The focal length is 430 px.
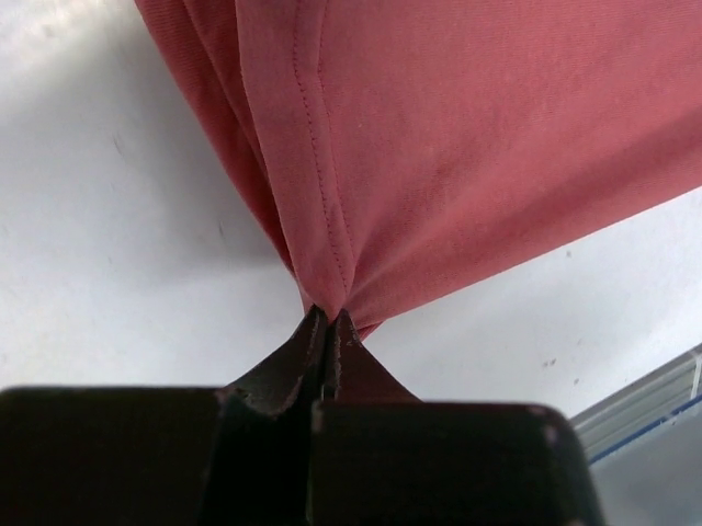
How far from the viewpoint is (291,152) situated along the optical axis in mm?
134

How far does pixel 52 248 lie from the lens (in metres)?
0.135

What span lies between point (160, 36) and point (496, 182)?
12.6cm

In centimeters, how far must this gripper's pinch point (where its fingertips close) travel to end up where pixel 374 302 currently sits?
3.2

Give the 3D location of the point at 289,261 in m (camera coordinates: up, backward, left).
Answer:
(0.002, -0.154, 0.022)

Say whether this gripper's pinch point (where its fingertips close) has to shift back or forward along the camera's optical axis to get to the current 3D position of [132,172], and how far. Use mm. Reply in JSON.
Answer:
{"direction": "back", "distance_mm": 19}

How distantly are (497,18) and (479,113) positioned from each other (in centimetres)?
3.0

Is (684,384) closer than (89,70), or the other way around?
(89,70)

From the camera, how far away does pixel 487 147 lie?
0.159m

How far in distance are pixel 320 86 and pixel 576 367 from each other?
0.797 ft

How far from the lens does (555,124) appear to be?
165mm

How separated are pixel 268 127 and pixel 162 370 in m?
0.110

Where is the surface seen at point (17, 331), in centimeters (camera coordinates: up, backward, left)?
(-2.3, -14.7, 11.5)

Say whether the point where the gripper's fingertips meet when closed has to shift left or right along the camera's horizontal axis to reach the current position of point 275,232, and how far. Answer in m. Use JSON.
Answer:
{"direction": "left", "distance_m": 0.020}

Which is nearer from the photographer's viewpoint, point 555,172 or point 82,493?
point 82,493

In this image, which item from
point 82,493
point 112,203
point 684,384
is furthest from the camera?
point 684,384

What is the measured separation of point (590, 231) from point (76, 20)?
8.38 inches

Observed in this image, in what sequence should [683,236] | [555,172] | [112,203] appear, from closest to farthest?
1. [112,203]
2. [555,172]
3. [683,236]

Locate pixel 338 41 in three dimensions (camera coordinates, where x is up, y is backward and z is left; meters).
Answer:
(0.067, -0.127, 0.003)

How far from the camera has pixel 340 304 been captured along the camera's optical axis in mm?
151

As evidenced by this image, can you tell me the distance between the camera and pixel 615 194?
0.193 metres

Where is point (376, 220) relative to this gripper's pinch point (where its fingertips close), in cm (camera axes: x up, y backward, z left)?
(3.4, -0.8, -1.6)

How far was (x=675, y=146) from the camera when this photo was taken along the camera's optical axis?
0.616ft

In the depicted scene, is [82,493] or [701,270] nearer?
[82,493]

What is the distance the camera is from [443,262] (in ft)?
0.597

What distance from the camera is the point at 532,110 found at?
15.7 cm

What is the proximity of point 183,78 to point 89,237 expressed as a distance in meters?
0.060
